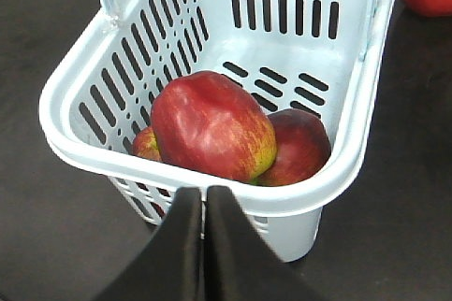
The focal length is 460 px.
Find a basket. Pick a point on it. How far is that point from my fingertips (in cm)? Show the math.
Where the fingertips would meet: pixel (201, 225), depth ~ 12.0 cm
Basket: pixel (207, 0), depth ~ 46.3 cm
Ahead = object depth - fingertip depth = 46.3 - 12.0 = 34.3 cm
Right of the fingertips ~ 0.6 cm
Down from the fingertips ~ -14.0 cm
Distance = sqrt(ahead**2 + right**2 + down**2) = sqrt(34.3**2 + 0.6**2 + (-14.0)**2) = 37.1 cm
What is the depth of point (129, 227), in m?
0.403
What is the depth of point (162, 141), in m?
0.293
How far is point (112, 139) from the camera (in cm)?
35.3
